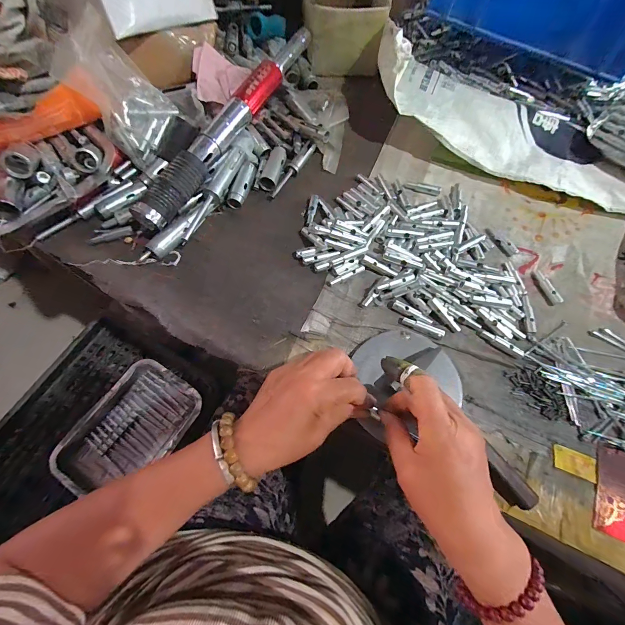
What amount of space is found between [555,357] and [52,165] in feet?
2.114

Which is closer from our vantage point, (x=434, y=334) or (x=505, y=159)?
(x=434, y=334)

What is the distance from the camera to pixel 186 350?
673 millimetres

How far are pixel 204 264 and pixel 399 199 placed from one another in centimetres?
29.0

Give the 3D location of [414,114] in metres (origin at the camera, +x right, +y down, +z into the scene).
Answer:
(0.148, -0.287, 0.459)

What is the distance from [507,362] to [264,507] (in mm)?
379

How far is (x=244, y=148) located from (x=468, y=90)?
1.260ft

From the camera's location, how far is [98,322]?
28.24 inches

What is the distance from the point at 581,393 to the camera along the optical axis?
14.36 inches

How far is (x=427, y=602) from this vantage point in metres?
0.393

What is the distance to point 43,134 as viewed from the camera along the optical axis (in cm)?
37.6

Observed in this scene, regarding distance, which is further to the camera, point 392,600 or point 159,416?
point 159,416

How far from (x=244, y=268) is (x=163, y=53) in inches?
12.53

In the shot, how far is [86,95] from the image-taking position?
36.6 centimetres

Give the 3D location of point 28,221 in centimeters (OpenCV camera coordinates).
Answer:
(-33.8, -10.9, 37.8)

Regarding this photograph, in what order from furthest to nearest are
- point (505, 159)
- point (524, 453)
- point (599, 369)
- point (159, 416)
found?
point (159, 416), point (505, 159), point (599, 369), point (524, 453)

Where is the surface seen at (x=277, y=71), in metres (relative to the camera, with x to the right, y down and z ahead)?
(-0.051, -0.350, 0.461)

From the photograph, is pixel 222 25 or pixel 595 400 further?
pixel 222 25

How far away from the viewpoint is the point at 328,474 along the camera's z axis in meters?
0.870

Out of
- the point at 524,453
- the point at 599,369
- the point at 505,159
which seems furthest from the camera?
the point at 505,159

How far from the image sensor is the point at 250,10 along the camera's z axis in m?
0.515

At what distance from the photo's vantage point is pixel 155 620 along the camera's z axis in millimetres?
245

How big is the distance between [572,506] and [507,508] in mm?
65
